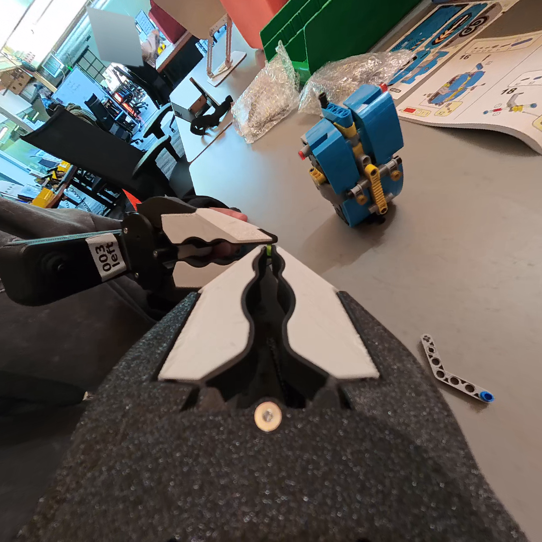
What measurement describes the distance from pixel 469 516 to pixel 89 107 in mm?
4694

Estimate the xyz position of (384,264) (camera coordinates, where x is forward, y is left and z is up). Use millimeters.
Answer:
(225, -112, 7)

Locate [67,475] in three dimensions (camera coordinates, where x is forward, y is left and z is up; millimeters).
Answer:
(46, 41, -41)

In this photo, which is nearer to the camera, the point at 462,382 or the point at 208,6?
the point at 462,382

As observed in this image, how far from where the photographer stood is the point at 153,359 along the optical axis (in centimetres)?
6.8

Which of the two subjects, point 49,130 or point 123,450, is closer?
point 123,450

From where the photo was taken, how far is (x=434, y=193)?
0.230 m

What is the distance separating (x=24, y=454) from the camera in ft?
0.521

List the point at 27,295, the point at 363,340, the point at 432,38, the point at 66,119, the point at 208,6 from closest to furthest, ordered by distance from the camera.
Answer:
the point at 363,340
the point at 27,295
the point at 432,38
the point at 208,6
the point at 66,119

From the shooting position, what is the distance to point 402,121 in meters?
0.297

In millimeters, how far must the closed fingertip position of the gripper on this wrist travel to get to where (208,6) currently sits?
1192

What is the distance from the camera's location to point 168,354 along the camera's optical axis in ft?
0.229

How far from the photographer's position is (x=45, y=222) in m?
0.272

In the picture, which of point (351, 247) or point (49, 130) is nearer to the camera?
point (351, 247)

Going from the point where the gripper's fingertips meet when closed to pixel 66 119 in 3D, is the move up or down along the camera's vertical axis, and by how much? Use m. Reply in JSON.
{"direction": "up", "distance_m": 0.699}

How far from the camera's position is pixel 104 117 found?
339.9 cm

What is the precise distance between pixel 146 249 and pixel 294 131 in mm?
366

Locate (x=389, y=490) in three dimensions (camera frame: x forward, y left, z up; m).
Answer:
(0.041, -0.021, -0.040)

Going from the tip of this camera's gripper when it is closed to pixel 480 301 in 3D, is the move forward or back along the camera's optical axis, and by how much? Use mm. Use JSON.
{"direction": "forward", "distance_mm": 20}

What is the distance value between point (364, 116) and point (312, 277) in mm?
140

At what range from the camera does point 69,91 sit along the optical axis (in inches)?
154.86

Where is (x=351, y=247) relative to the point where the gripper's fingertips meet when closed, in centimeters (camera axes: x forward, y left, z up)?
(10.1, -9.0, 1.1)

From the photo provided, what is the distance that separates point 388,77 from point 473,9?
0.151 meters

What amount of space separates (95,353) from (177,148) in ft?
9.520

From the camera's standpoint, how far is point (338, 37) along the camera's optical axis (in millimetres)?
384

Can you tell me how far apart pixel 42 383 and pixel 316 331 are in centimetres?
23.8

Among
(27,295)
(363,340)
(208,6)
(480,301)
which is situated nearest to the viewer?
(363,340)
